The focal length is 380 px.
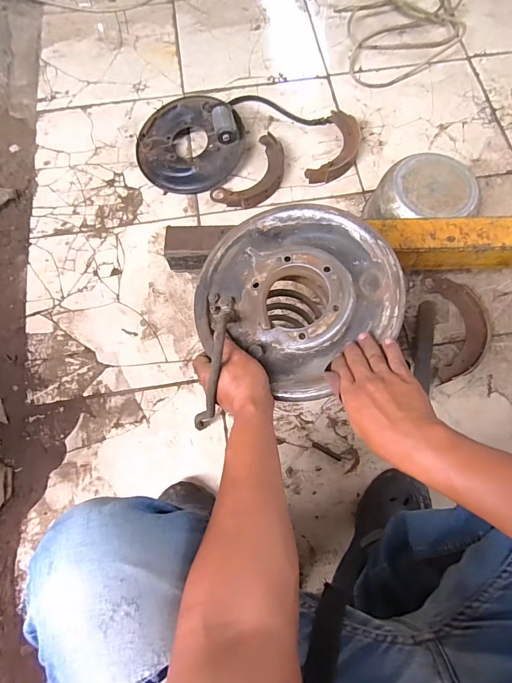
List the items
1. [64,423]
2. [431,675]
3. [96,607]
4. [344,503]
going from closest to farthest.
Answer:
[96,607]
[431,675]
[344,503]
[64,423]

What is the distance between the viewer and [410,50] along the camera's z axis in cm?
105.6

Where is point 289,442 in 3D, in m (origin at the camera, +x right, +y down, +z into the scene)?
(0.064, 0.195, 0.730)

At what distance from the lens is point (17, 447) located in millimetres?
737

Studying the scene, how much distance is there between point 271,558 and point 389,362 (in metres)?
0.236

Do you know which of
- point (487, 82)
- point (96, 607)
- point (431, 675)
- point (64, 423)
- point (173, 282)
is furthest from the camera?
point (487, 82)

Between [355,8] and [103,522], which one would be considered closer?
[103,522]

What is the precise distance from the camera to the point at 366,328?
48.5 cm

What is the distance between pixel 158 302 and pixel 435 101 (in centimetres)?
89.7

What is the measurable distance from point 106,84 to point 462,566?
1.295m

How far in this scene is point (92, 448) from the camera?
0.736m

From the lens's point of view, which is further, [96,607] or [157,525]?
[157,525]

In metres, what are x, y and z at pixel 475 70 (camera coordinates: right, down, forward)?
(0.597, -0.737, 1.031)

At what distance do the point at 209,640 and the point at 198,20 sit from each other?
142.6cm

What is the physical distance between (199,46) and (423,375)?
107.6 centimetres

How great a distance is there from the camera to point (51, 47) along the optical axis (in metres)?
1.078

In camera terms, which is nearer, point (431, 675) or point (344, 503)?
point (431, 675)

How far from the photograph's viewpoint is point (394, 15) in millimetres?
1087

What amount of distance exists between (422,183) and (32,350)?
886 mm

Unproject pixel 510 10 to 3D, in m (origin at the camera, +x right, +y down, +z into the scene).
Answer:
(0.730, -0.949, 1.087)

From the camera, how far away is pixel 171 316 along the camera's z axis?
821 millimetres

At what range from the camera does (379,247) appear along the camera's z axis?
493 mm

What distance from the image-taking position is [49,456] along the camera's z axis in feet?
2.434
